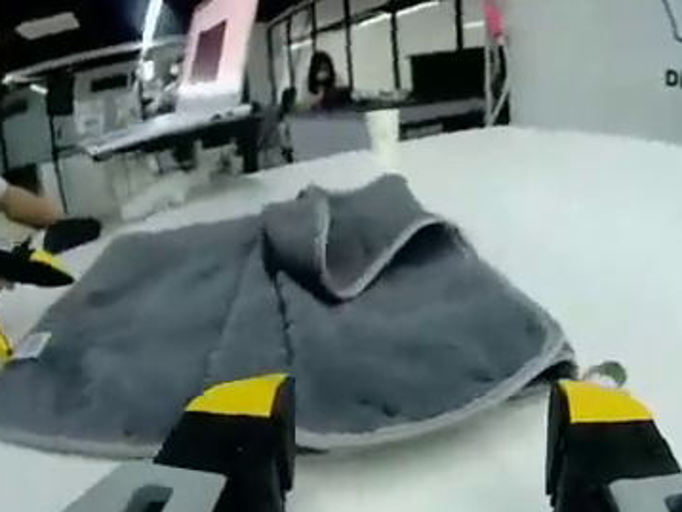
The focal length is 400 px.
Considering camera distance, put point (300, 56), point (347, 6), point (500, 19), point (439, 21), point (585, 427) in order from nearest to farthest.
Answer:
point (585, 427)
point (500, 19)
point (439, 21)
point (347, 6)
point (300, 56)

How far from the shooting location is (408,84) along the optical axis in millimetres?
4247

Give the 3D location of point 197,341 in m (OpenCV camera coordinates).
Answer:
(-0.093, 0.056, 0.245)

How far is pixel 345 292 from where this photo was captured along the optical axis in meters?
0.24

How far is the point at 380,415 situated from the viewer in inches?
6.11

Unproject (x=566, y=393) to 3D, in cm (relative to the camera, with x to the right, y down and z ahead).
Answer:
(5.8, 3.9, 9.1)

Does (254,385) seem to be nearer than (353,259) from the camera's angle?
Yes

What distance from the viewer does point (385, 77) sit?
4.52m

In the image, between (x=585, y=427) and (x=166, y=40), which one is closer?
(x=585, y=427)

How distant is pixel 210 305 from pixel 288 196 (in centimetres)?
30.3

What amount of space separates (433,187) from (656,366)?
15.72 inches

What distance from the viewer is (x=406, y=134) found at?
254.2 cm

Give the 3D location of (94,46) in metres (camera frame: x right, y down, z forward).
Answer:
(-3.853, -2.855, 4.588)

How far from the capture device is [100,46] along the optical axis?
15.238 ft

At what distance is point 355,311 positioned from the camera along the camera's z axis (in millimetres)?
224

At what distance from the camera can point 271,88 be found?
6249 mm

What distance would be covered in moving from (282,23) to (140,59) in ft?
8.13

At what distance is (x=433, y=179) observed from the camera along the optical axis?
0.56 m

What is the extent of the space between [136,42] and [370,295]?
6.60m

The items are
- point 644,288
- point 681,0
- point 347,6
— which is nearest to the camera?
point 644,288

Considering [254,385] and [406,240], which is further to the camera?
[406,240]

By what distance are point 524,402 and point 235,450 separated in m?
0.14

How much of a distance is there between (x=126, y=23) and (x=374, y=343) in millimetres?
6290
